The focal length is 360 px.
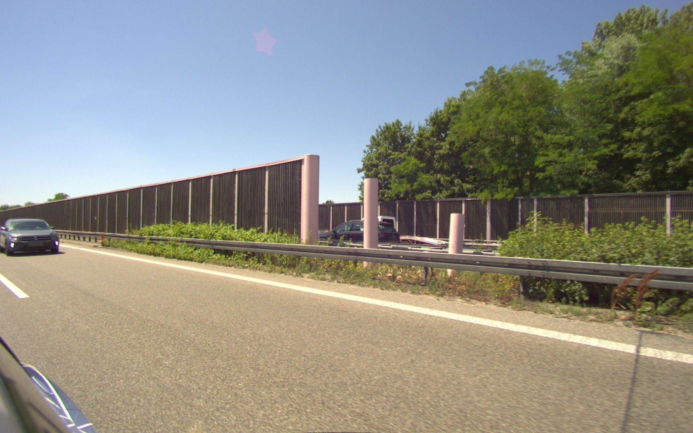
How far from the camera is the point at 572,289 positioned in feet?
19.0

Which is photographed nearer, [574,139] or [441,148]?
[574,139]

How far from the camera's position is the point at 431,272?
29.8ft

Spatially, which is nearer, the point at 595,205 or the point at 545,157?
the point at 595,205

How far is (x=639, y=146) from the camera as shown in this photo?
2354 cm

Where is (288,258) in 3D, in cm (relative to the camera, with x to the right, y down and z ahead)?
(-149, 119, 1029)

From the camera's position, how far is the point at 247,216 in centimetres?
1407

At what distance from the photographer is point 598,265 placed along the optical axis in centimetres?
549

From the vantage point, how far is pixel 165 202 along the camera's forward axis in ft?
62.8

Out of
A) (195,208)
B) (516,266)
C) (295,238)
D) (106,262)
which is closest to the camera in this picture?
(516,266)

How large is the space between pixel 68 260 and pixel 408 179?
2400 cm

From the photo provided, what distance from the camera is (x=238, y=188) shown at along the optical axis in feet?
47.8

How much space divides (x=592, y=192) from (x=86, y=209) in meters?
38.0

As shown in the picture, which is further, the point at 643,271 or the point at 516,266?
the point at 516,266

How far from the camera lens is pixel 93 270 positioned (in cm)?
1072

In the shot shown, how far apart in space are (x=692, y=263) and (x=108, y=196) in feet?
95.9

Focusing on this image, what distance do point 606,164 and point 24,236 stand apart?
36529 millimetres

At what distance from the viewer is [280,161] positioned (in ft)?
42.0

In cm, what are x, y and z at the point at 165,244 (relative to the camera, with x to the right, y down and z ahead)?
(-747, 119, 1534)

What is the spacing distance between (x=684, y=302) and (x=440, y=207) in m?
24.5

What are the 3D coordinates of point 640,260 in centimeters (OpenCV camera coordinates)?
(447, 65, 538)

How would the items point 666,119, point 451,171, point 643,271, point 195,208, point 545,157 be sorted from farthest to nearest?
1. point 451,171
2. point 545,157
3. point 666,119
4. point 195,208
5. point 643,271

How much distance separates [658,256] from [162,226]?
55.8 ft
